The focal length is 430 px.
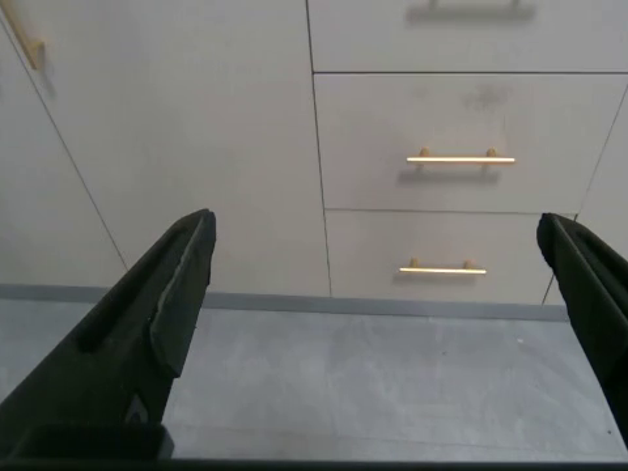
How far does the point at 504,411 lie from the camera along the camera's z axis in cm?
75.9

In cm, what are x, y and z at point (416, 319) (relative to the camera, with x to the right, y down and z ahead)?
(22.7, 18.6, 92.3)

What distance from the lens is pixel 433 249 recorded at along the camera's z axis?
74.4 cm

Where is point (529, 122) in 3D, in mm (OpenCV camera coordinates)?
(302, -159, 574)

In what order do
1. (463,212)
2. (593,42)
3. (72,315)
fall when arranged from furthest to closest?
(72,315) > (463,212) > (593,42)

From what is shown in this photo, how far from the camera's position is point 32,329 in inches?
39.06

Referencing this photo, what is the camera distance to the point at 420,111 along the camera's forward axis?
22.95 inches

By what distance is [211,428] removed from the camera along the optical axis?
2.536 ft

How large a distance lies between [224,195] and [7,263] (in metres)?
0.532

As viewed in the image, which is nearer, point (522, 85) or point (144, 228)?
point (522, 85)

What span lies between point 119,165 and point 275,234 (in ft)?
0.904

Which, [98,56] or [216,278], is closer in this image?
[98,56]

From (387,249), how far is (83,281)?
0.643 meters

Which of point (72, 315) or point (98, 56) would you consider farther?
point (72, 315)

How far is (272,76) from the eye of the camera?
578 mm

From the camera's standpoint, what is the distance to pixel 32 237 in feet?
2.832

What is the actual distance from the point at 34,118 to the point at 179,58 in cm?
27.2

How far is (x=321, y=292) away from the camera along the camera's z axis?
0.855m

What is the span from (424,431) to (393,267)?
29.4 cm

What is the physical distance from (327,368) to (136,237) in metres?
0.442

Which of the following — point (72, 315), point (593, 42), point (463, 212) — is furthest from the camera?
point (72, 315)

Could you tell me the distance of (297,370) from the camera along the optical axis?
0.846m

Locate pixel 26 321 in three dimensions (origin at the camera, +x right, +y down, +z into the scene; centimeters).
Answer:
(-64.3, 19.3, 100.9)
